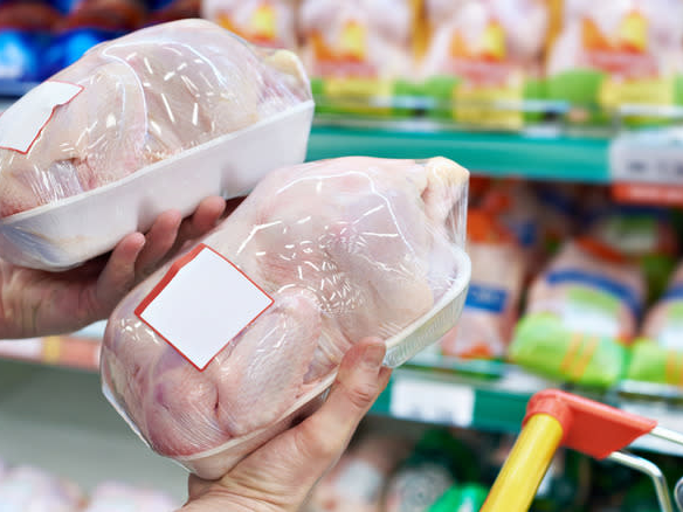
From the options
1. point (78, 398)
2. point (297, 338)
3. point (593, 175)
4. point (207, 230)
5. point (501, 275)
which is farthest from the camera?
point (78, 398)

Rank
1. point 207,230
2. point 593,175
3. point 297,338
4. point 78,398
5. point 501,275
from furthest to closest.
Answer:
point 78,398, point 501,275, point 593,175, point 207,230, point 297,338

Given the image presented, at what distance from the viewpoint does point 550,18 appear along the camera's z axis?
4.57ft

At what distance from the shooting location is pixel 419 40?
1461mm

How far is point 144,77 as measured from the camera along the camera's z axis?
2.18ft

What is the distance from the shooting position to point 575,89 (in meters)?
1.27

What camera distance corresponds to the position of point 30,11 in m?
1.70

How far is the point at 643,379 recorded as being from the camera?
1.18m

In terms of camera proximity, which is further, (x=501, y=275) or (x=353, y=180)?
(x=501, y=275)

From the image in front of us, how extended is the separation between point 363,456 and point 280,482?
37.6 inches

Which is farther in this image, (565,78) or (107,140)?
(565,78)

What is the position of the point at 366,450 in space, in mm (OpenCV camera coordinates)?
(49, 384, 1532)

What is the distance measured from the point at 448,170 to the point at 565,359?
2.02 ft

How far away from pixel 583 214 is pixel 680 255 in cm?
19

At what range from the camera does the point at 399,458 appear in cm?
157

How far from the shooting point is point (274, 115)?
2.31ft

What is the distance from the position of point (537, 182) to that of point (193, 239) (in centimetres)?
99

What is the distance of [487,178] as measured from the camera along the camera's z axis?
1596mm

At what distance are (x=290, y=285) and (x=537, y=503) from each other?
988mm

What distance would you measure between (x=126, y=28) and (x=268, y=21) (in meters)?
0.38

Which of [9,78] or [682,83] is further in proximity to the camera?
[9,78]

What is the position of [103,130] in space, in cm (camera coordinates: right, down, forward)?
(-19, -10, 63)

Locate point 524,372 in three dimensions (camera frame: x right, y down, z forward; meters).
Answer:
(0.30, 0.19, 1.26)
